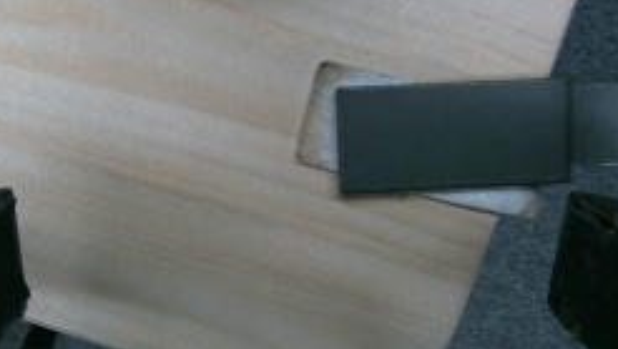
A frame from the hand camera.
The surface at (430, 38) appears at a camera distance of 10.8 centimeters.
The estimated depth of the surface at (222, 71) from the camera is 10.4 centimeters.
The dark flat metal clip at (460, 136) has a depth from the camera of 10.6 centimeters.
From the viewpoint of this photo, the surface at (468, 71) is 11.0 centimeters away.
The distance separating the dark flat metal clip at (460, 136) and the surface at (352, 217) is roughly 2.5 centimeters.
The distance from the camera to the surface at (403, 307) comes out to 11.2 centimeters.
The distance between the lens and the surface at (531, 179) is 10.9 centimeters.
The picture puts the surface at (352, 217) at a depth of 10.9 centimeters.
